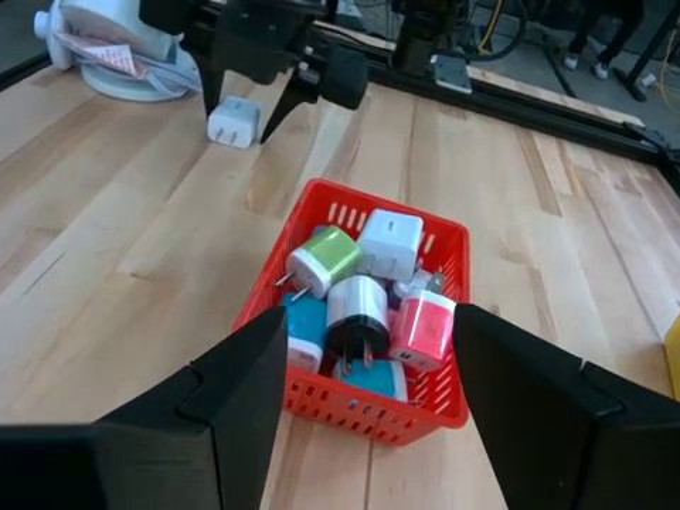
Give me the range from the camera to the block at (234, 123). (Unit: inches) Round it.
16in.

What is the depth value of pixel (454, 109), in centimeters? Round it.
61cm.

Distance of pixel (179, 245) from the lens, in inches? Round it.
13in.

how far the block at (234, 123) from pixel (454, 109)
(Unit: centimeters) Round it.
32cm.

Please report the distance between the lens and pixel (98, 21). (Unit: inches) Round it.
15in.

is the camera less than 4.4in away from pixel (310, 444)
Nope.

